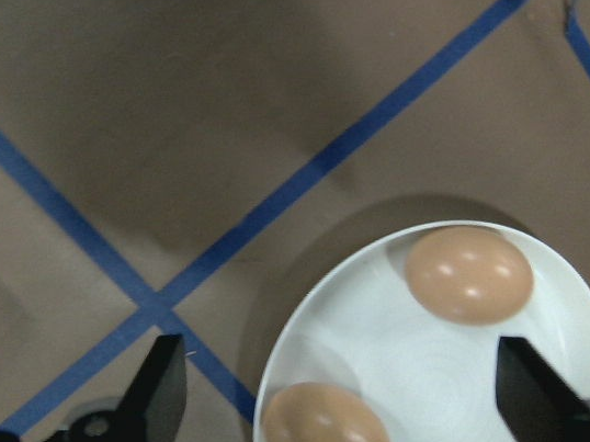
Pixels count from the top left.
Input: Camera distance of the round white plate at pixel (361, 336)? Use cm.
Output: about 24.1 centimetres
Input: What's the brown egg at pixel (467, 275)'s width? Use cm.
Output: about 5.6 centimetres
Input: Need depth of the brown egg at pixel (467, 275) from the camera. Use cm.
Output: about 21.7 centimetres
